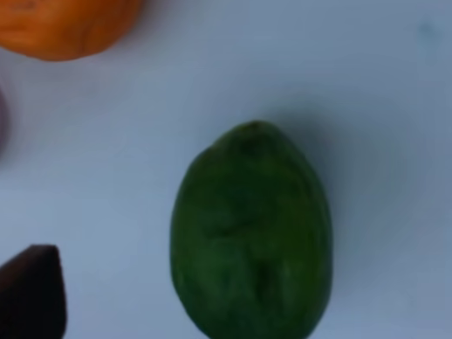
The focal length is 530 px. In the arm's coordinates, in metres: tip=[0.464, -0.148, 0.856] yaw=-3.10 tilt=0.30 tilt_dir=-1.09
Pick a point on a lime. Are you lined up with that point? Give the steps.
Lime: pixel (251, 231)
Spot straight below the gripper: (276, 195)
Error right in the picture ≈ -0.007 m
Error up in the picture ≈ -0.011 m
Picture right, in the arm's axes = (cos(yaw), sin(yaw)) = (cos(-3.10), sin(-3.10)) = (-0.999, -0.042)
Picture up, in the arm's axes = (-sin(yaw), cos(yaw)) = (0.042, -0.999)
Move = error right * picture right + error up * picture up = -0.007 * (-0.999, -0.042) + (-0.011) * (0.042, -0.999) = (0.007, 0.011) m
Goal = tip + move = (0.464, -0.148) + (0.007, 0.011) = (0.471, -0.137) m
Distance to move = sqrt(0.007^2 + 0.011^2) = 0.013 m
Lined up (within 0.02 m)? 0.013 < 0.02, so yes
